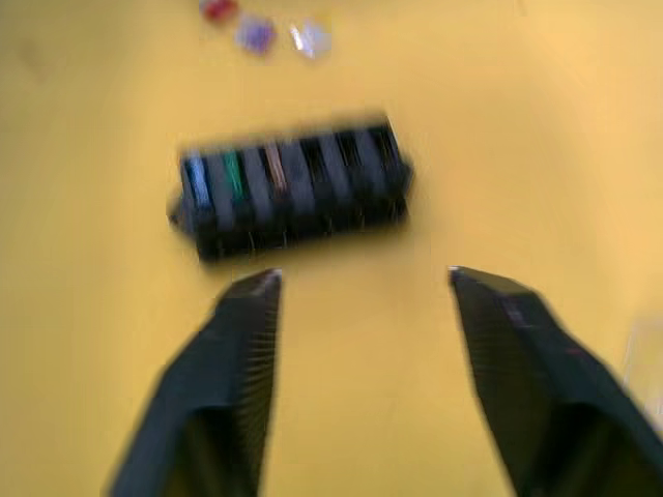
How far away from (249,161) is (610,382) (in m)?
0.144

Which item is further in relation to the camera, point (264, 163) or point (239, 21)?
point (239, 21)

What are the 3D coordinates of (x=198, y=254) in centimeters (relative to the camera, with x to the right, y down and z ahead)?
(-5.4, 0.3, 16.8)

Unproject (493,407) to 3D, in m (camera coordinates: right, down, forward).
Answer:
(0.032, 0.031, 0.078)

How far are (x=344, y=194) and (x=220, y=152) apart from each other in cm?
5.5

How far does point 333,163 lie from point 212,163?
0.164 feet

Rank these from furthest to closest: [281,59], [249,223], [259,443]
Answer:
[281,59] → [249,223] → [259,443]

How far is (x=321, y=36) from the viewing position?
0.726ft

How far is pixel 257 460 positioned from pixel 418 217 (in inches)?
5.47

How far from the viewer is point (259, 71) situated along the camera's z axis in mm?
211

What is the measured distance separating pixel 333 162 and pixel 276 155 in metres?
0.024

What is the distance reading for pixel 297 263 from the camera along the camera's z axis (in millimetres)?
177

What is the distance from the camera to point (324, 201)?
167mm

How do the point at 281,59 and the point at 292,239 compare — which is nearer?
the point at 292,239

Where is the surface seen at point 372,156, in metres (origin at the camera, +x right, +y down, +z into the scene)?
(0.019, -0.040, 0.177)

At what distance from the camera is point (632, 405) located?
2.35 inches

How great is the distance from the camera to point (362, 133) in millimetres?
181

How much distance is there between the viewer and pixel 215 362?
64mm

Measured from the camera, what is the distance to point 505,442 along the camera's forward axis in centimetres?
7.4

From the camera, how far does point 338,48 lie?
0.720ft

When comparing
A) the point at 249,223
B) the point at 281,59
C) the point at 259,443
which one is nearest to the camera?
the point at 259,443

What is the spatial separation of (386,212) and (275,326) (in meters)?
0.104

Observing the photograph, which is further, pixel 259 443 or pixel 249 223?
pixel 249 223
